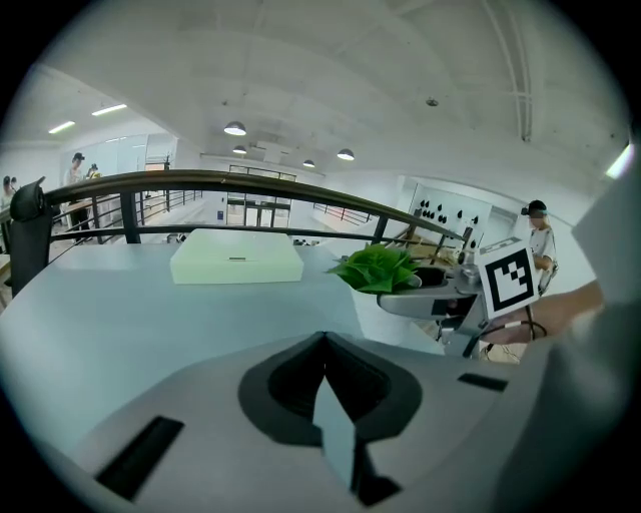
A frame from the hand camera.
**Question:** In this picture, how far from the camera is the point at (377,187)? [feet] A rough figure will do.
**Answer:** 16

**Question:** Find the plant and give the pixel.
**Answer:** (381,269)

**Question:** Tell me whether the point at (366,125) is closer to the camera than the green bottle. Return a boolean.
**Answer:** not in view

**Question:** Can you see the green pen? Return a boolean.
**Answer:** false

